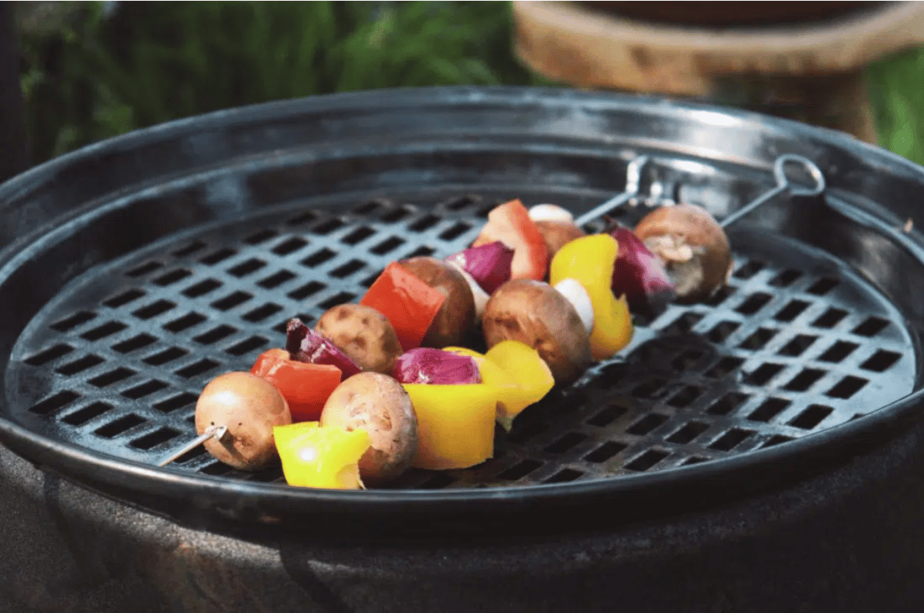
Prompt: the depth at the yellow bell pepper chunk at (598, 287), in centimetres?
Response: Maybe 87.0 cm.

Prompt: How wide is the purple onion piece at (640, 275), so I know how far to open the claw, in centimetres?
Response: 2.6 cm or so.

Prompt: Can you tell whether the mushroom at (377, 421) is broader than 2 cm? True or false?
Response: True

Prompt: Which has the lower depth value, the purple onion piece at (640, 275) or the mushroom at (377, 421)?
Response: The mushroom sits closer.

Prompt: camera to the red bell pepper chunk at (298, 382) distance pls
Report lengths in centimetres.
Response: 78.2 cm from the camera.

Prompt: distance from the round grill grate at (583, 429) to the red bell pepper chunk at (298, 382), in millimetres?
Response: 127 mm

